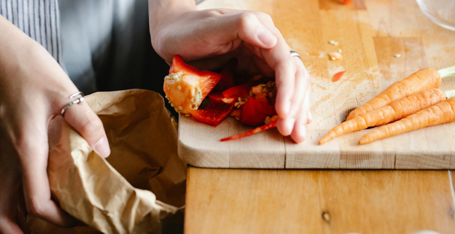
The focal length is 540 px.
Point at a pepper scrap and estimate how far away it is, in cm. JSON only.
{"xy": [252, 131], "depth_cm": 44.6}
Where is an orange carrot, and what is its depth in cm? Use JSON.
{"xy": [388, 112], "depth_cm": 47.0}
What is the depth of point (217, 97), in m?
0.469
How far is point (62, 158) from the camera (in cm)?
42.6
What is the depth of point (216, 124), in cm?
45.9
